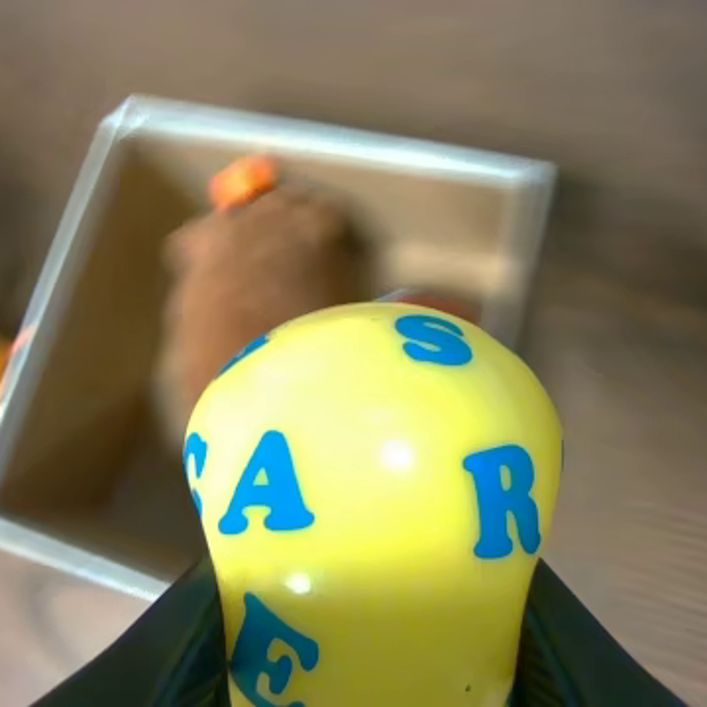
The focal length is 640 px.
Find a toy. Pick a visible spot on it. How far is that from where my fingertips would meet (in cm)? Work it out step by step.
Where the fingertips would meet: at (364, 585), depth ~ 9.5 cm
Toy: at (374, 450), depth ~ 6.8 cm
Ahead = object depth - fingertip depth = 6.8 - 9.5 = -2.7 cm
Right of the fingertips ~ 0.1 cm
Down from the fingertips ~ -2.4 cm
Total distance = sqrt(ahead**2 + right**2 + down**2) = sqrt((-2.7)**2 + 0.1**2 + (-2.4)**2) = 3.6 cm
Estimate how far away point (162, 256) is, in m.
0.313
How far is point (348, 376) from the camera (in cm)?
7.3
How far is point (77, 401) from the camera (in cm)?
28.3
